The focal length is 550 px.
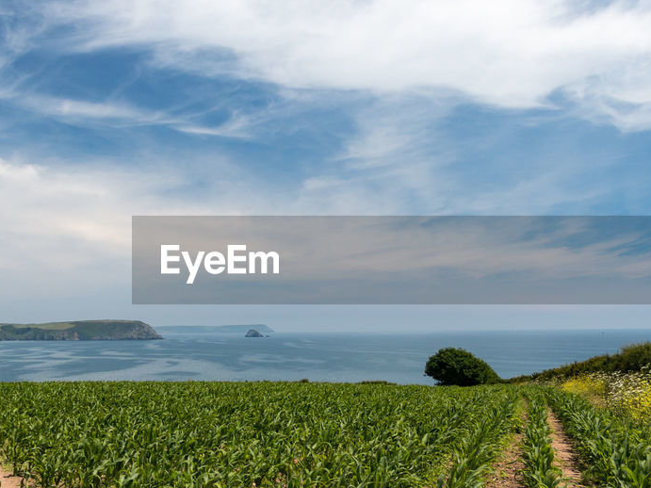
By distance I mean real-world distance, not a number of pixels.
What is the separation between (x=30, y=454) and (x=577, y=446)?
1314 cm

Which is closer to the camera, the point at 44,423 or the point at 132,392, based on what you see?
the point at 44,423

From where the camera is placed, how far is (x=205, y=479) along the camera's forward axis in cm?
788

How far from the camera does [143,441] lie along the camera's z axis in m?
11.5

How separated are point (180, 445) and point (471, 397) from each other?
15.5 meters

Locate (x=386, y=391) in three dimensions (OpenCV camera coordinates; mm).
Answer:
(2977, 7366, 26857)

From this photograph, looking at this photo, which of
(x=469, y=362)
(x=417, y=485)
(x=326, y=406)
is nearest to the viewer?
(x=417, y=485)

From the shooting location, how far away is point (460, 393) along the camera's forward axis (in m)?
27.9

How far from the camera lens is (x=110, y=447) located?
1052 cm

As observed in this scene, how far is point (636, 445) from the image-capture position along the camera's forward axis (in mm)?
10929

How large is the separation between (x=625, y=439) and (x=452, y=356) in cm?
4499

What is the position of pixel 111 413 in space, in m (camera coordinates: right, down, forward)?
(-6.35, 5.06, 15.91)

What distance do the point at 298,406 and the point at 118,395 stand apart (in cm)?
797

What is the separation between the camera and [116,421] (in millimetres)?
14352

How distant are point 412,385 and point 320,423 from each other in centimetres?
2162

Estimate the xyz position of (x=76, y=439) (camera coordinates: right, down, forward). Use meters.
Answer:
(-5.52, 4.37, 11.87)

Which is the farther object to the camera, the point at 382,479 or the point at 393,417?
the point at 393,417

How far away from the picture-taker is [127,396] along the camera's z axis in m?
21.0

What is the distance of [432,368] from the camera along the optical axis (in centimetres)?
5568

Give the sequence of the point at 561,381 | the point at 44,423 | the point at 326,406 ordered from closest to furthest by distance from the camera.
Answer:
the point at 44,423, the point at 326,406, the point at 561,381

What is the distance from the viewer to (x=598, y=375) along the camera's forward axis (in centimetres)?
3396

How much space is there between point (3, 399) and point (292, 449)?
13412 millimetres

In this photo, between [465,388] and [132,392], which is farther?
[465,388]
